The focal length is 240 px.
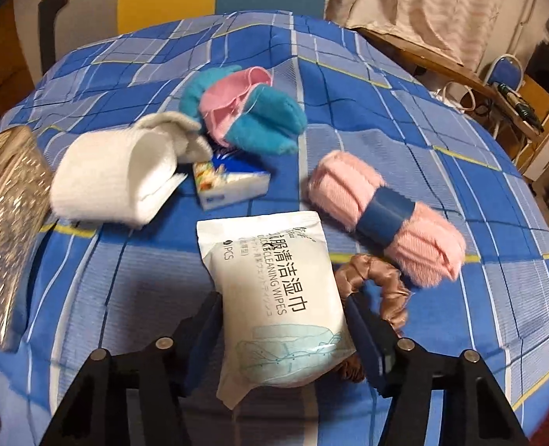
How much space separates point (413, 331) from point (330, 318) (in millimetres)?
81

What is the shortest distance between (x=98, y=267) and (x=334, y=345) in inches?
6.62

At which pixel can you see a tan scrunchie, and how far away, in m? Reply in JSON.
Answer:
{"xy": [380, 275], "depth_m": 0.123}

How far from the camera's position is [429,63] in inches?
20.27

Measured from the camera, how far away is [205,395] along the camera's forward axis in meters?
0.103

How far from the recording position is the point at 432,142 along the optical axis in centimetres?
25.2

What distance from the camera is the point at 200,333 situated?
0.262 ft

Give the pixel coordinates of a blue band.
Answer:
(388, 219)

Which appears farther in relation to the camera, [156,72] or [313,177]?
[156,72]

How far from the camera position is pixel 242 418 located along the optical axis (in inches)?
3.82

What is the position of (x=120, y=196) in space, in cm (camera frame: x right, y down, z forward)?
(-8.1, -1.4, 10.7)

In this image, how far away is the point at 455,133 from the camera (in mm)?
280

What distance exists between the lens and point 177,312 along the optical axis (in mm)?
132

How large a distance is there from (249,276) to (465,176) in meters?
0.284

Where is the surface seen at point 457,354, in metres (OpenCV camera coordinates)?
(0.131, 0.094, 0.115)

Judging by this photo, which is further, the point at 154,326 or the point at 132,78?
the point at 132,78

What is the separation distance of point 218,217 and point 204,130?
67 mm

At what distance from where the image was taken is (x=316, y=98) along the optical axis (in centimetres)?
27.1

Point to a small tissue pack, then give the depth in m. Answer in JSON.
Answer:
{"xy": [232, 185], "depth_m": 0.166}

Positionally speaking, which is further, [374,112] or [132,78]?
[132,78]

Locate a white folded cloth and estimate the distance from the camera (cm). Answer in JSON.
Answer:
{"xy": [111, 178], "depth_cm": 10.6}
